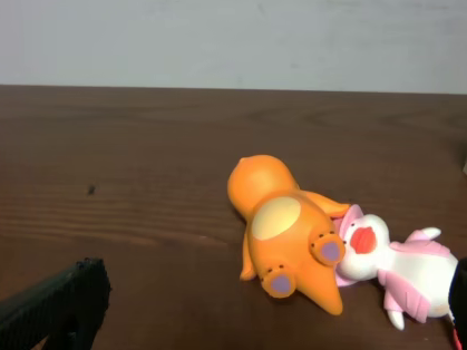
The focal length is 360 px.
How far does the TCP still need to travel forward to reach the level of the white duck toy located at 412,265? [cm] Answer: 12.4 cm
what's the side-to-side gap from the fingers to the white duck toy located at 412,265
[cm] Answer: 9.9 cm to the right
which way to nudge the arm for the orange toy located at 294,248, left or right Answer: right
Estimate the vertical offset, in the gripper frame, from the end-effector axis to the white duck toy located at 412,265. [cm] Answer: 11.5 cm down
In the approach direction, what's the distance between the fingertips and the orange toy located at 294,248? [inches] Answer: 4.7 in
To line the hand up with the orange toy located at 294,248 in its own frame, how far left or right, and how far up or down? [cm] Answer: 1.4 cm to the right, 9.5 cm down
